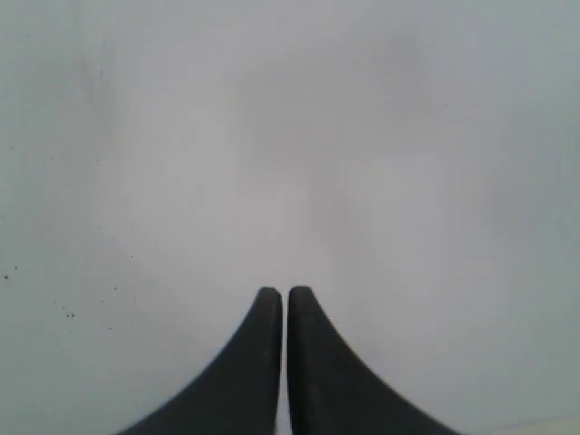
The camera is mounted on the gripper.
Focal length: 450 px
[request] is the point at [191, 261] closer than 50 inches to the camera
[reply] Yep
[request] Estimate the camera's range to the point at [113, 72]. Measure in inches. A rough figure will do. Don't use digits.
[reply] Twenty-eight inches
[request] does the camera sit more than 50 inches from the point at [272, 213]
[reply] Nope
[request] Could you estimate how far the point at [561, 381] is from the camera in inches? A rough figure will do. Don't use digits.
[reply] Twenty-eight inches
[request] How far is the point at [561, 381] away from the point at [308, 253] in inches? A rough figure will do. Don't use digits.
[reply] Eighteen inches
